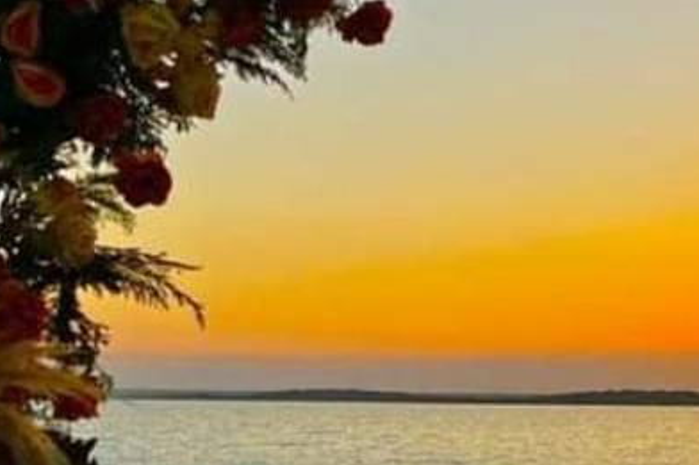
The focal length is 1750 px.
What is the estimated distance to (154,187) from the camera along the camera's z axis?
8.83ft

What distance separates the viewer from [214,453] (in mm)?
71441

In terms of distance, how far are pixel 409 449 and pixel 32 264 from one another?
74.9m

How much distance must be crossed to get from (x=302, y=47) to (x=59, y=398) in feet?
2.22

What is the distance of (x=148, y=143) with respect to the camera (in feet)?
9.04

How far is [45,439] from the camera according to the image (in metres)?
2.51

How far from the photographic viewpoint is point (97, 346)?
281cm

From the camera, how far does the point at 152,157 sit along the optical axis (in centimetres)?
271

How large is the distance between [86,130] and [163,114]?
140mm

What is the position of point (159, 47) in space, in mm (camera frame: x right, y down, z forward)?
(-275, -271, 2595)

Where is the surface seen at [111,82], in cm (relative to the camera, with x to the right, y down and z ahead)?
(-36, -23, 269)

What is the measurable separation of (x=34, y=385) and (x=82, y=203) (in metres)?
0.32

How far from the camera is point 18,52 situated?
101 inches

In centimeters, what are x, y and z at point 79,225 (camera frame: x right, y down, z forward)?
(-40, -1, 268)

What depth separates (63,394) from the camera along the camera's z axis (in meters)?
2.56

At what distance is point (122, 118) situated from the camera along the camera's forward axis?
2660 millimetres

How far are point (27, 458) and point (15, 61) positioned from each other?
0.56 meters
